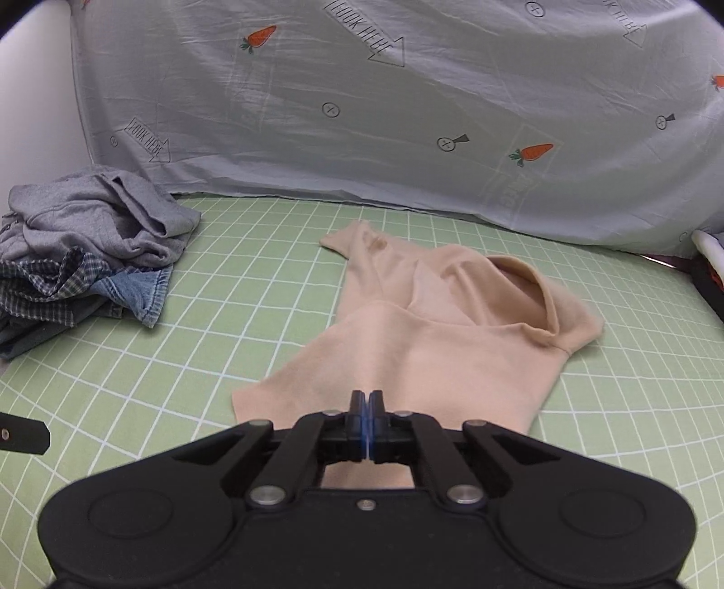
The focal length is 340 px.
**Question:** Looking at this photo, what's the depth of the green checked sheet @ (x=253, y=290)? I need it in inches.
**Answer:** 13.3

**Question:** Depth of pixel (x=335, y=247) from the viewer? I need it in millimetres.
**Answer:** 412

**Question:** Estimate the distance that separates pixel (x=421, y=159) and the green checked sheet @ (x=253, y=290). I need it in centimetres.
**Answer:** 35.0

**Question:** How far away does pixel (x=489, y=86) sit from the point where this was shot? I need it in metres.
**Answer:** 0.395

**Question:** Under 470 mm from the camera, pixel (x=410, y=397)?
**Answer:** Yes.

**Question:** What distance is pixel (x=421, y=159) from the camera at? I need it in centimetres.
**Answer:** 50.7

